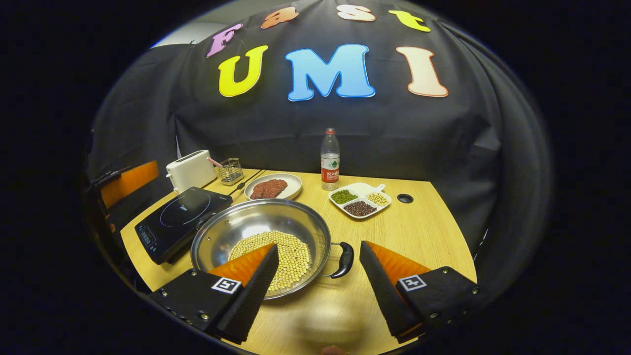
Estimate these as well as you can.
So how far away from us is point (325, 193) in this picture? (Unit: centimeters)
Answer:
52.9 centimeters
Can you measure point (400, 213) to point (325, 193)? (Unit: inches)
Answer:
10.0 inches
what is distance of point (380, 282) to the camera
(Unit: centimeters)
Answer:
7.9 centimeters
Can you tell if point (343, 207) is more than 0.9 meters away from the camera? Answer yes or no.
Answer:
no
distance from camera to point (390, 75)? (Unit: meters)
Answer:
0.416 meters
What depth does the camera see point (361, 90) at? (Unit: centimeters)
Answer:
48.5 centimeters
